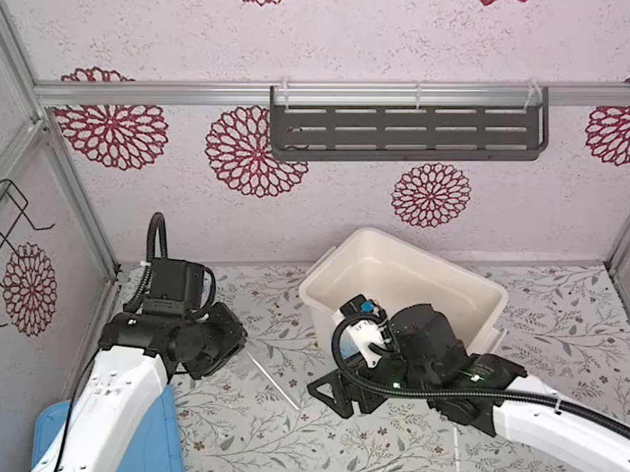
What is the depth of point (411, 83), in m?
0.951
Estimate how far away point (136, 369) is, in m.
0.530
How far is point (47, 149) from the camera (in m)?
1.009
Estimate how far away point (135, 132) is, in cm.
102.3
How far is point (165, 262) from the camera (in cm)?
63.2
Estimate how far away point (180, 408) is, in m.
1.005
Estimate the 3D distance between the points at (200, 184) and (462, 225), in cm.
58.2
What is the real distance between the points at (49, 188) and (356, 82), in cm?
62.9
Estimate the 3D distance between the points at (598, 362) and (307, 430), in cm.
59.8
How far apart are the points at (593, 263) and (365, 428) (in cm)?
70.4
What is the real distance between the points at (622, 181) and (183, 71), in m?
0.896
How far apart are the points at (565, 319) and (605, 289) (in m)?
0.142
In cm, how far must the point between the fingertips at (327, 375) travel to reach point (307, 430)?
22.9
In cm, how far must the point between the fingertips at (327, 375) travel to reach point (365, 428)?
23.2
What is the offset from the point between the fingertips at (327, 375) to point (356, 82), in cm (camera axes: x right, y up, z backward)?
4.8, 50.4, -16.0
